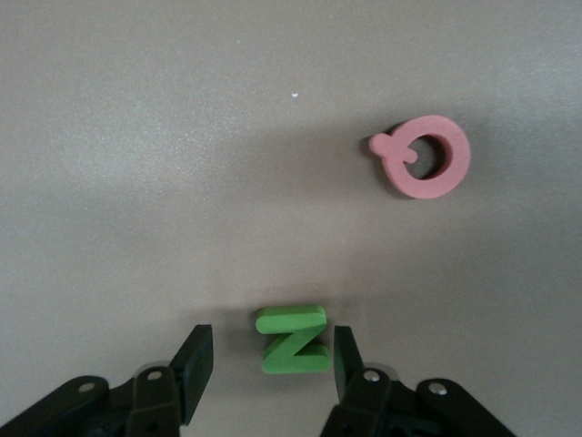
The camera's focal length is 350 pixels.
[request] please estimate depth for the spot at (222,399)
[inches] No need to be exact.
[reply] around 7 in
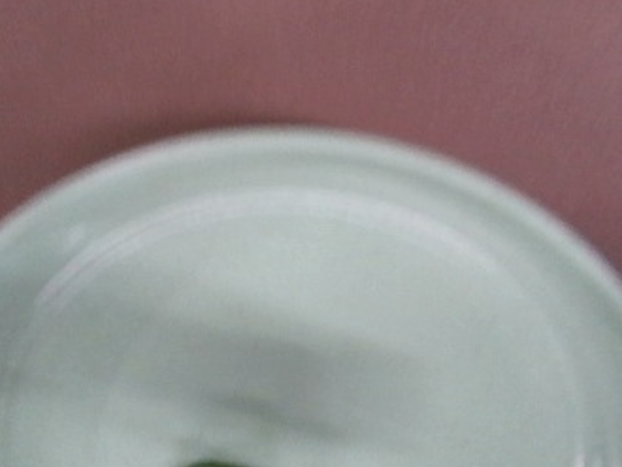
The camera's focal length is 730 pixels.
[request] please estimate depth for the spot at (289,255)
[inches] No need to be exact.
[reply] around 7 in
